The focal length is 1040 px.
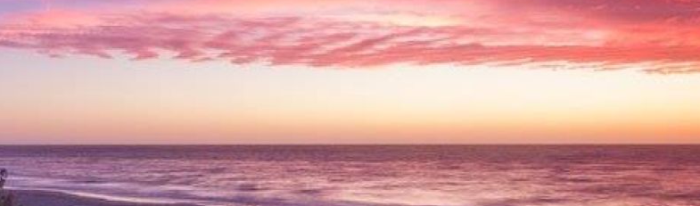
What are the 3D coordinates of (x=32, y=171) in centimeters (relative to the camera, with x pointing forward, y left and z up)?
(5619, 1759, -379)

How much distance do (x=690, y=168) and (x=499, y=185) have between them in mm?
33451

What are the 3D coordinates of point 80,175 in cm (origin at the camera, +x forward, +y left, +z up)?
(5183, 1371, -367)

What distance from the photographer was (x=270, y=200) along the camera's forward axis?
33.6 metres

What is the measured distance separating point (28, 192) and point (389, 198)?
39.4 ft

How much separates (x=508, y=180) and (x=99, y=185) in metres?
20.3

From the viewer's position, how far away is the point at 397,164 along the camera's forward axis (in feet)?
256

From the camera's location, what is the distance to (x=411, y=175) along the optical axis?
5669 centimetres

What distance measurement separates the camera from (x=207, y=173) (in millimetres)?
55979

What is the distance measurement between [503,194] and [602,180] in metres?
15.8

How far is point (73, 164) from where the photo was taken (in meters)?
72.4

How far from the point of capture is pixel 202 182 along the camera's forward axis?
148ft

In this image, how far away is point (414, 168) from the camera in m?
69.7

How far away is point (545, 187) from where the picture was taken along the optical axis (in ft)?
147

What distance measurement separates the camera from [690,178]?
189 ft

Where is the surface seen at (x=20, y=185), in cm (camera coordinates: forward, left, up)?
(3849, 1251, -314)
